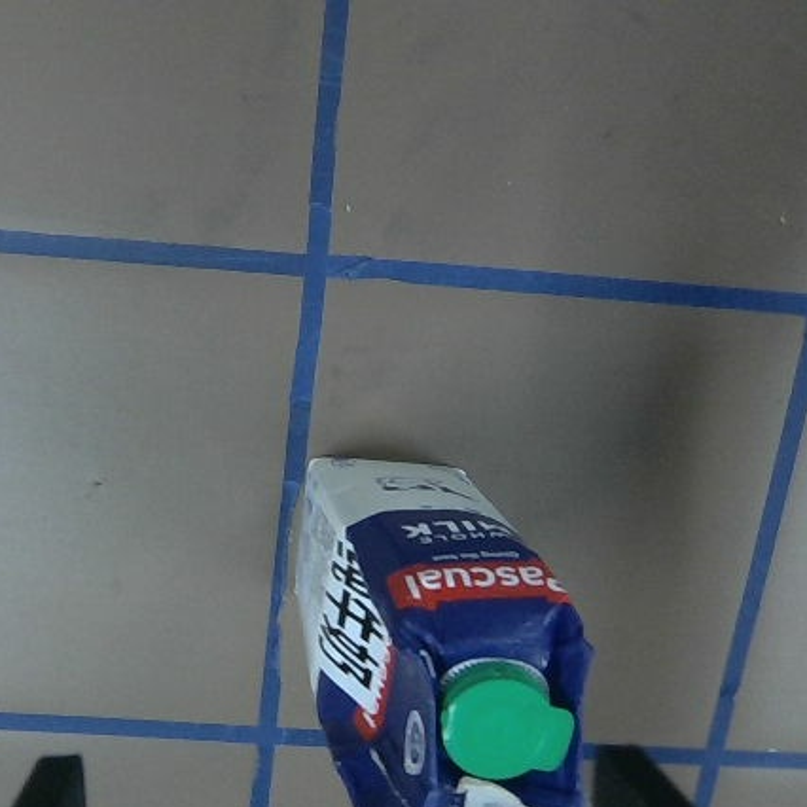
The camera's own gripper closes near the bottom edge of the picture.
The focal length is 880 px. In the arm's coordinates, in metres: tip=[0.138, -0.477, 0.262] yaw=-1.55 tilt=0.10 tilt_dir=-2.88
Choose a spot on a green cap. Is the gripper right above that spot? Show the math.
Green cap: pixel (502, 730)
Going straight down, the gripper lands at: (282, 472)
Gap right in the image ~ 0.053 m
Gap up in the image ~ -0.033 m
Image right, in the arm's axes = (cos(yaw), sin(yaw)) = (cos(-1.55), sin(-1.55)) = (0.021, -1.000)
Image up, in the arm's axes = (-sin(yaw), cos(yaw)) = (1.000, 0.021)
Move = gap right * image right + gap up * image up = 0.053 * (0.021, -1.000) + (-0.033) * (1.000, 0.021) = (-0.032, -0.054) m
Goal = tip + move = (0.138, -0.477) + (-0.032, -0.054) = (0.106, -0.531) m
Distance to move = sqrt((-0.032)**2 + (-0.054)**2) = 0.063 m
Lined up (within 0.02 m)? 0.063 >= 0.02, so no
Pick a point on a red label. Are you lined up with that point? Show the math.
Red label: pixel (430, 586)
Going straight down, the gripper lands at: (282, 472)
Gap right in the image ~ 0.038 m
Gap up in the image ~ 0.000 m
Image right, in the arm's axes = (cos(yaw), sin(yaw)) = (cos(-1.55), sin(-1.55)) = (0.021, -1.000)
Image up, in the arm's axes = (-sin(yaw), cos(yaw)) = (1.000, 0.021)
Move = gap right * image right + gap up * image up = 0.038 * (0.021, -1.000) + 0.000 * (1.000, 0.021) = (0.001, -0.038) m
Goal = tip + move = (0.138, -0.477) + (0.001, -0.038) = (0.139, -0.515) m
Distance to move = sqrt(0.001**2 + (-0.038)**2) = 0.038 m
Lined up (within 0.02 m)? 0.038 >= 0.02, so no
